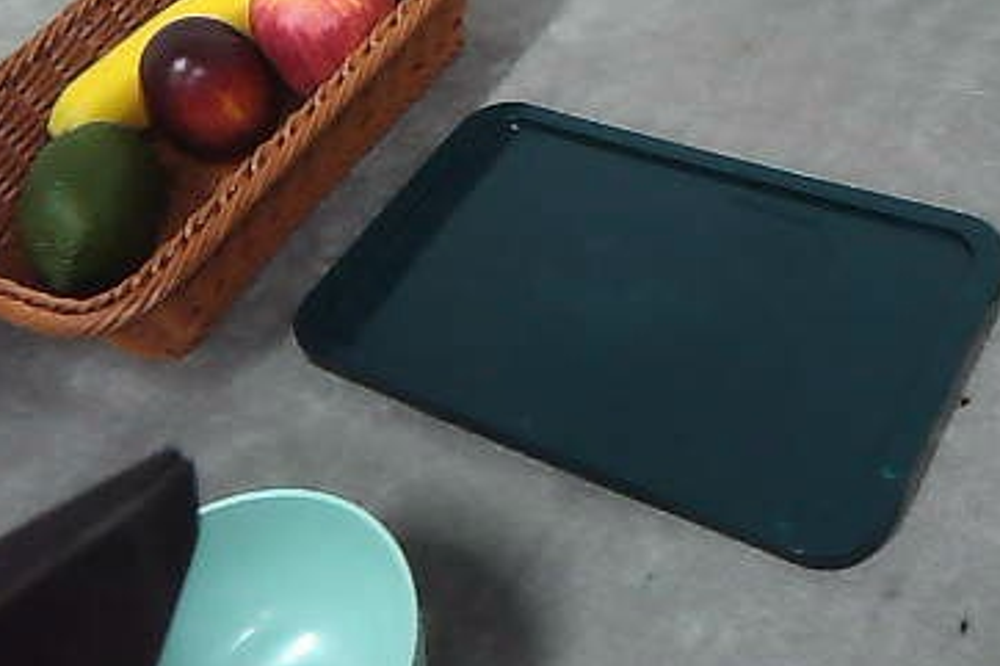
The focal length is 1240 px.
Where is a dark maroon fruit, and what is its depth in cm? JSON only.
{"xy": [211, 81], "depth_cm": 57.1}
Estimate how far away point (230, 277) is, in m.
0.534
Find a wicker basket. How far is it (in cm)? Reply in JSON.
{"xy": [341, 120], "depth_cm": 56.4}
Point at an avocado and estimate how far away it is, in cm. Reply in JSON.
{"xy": [92, 205], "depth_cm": 53.1}
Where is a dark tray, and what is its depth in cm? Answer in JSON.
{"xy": [658, 324], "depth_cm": 49.3}
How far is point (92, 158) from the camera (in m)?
0.544
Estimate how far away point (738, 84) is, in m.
0.593
